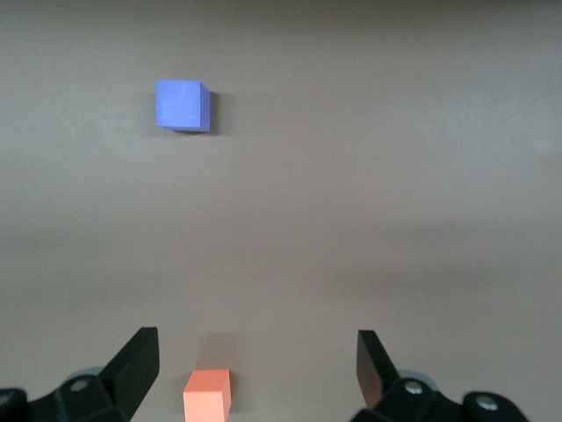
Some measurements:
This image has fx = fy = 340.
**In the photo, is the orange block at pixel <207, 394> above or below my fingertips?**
below

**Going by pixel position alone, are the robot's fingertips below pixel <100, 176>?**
yes

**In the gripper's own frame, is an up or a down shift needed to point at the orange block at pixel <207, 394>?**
down

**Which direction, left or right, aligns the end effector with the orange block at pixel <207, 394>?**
left

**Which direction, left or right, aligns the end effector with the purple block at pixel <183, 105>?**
left

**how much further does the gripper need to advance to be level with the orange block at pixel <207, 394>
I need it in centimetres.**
33.1 centimetres

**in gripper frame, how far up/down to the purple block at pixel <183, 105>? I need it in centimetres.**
16.6 centimetres up

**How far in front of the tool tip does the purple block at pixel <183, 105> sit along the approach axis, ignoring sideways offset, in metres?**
0.306 metres

